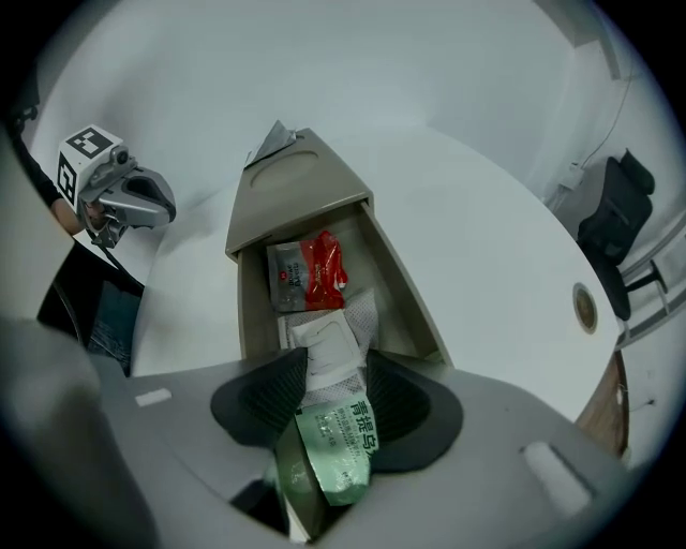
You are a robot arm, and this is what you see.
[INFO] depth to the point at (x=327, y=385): 0.102 m
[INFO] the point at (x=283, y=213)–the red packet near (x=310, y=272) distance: 0.052 m
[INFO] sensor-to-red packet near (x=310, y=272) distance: 0.134 m
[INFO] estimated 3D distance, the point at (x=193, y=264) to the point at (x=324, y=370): 0.280 m
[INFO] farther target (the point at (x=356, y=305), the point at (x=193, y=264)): the point at (x=193, y=264)
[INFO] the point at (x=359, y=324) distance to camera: 0.116 m
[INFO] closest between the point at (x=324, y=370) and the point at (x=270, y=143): the point at (x=324, y=370)
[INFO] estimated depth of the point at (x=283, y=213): 0.114 m
